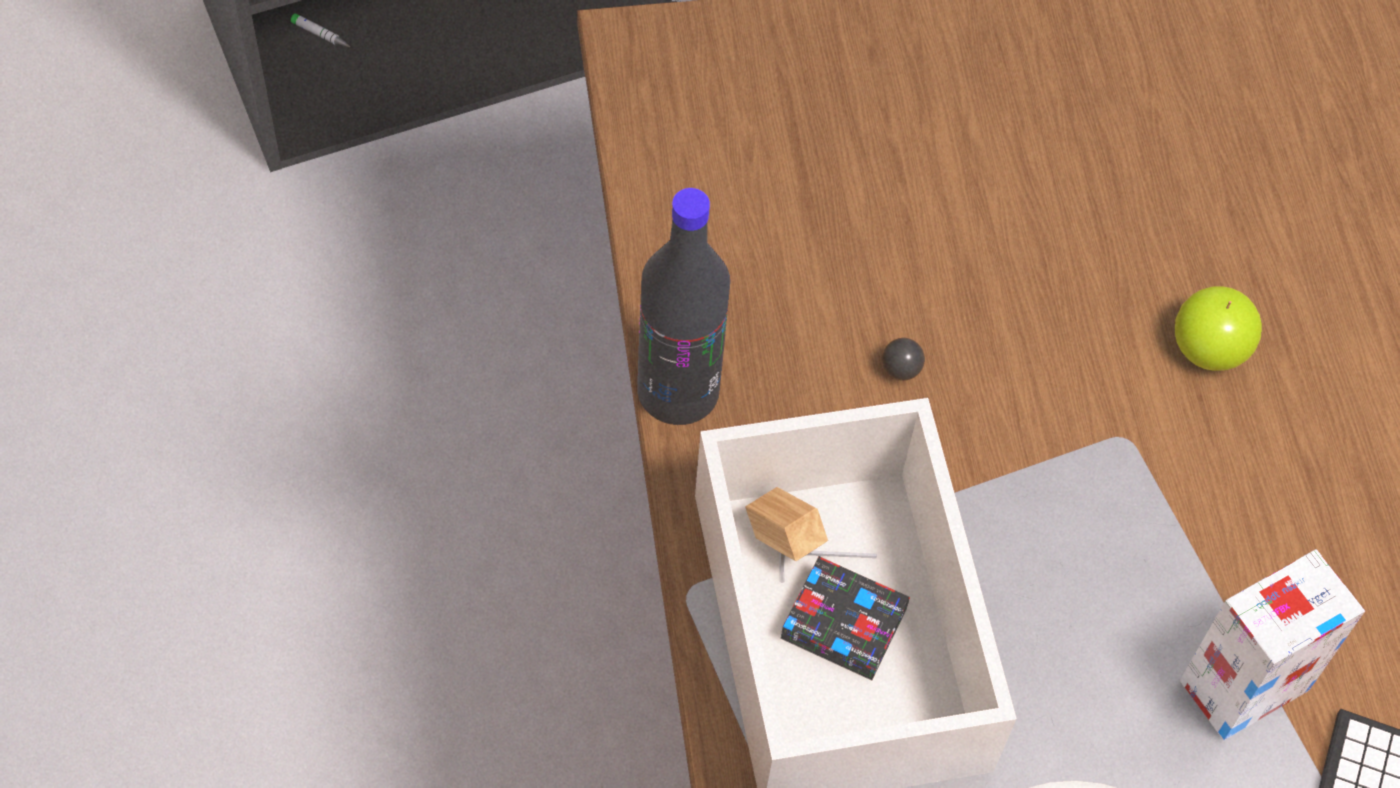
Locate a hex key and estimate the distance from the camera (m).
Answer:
(823, 554), 2.029 m

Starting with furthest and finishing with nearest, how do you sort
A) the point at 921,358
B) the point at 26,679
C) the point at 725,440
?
the point at 26,679
the point at 921,358
the point at 725,440

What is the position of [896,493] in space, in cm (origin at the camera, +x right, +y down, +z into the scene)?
(17.7, 9.0, 206.6)

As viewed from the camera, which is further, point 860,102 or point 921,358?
point 860,102

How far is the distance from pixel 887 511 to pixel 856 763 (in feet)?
0.925

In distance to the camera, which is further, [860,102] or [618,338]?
[618,338]

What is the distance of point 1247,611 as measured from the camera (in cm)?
184.0

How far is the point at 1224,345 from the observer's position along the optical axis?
2094 mm

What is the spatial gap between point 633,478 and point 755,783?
2.986 ft

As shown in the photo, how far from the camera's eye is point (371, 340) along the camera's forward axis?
2.882 meters

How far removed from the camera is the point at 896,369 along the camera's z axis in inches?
82.78

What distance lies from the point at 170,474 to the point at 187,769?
38.0 cm

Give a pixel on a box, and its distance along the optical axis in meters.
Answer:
[845, 618], 1.972 meters

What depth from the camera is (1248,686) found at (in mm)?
1876

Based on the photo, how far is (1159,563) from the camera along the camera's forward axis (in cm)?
204.6

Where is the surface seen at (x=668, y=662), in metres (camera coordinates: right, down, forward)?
(-0.037, 0.314, 2.682)

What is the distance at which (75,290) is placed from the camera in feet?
9.517

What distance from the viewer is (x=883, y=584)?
2.021 meters

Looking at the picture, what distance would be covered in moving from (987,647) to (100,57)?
1.732 metres
